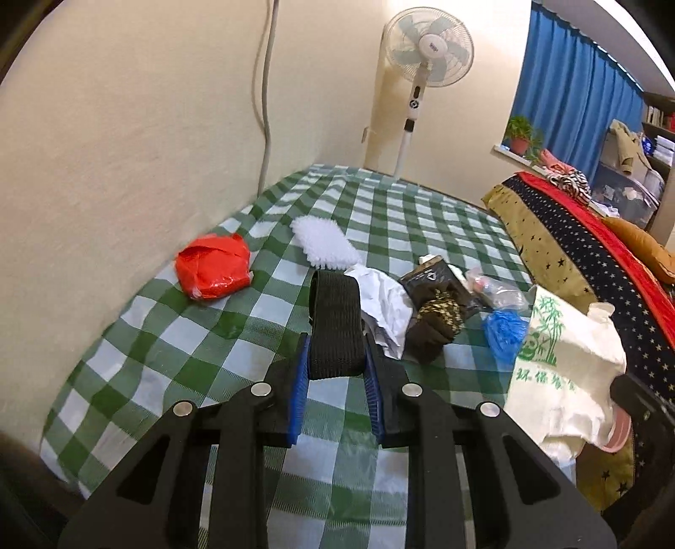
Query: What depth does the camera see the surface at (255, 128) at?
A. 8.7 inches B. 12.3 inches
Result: B
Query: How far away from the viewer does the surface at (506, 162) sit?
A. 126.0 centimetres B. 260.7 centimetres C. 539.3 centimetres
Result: A
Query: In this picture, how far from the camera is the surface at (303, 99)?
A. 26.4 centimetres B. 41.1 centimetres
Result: B
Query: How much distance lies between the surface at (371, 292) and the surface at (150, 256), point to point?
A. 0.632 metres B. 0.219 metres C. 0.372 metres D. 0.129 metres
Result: B
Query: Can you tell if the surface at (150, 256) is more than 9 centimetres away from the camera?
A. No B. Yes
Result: B
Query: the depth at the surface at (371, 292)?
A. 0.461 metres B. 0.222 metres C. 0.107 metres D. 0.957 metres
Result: B
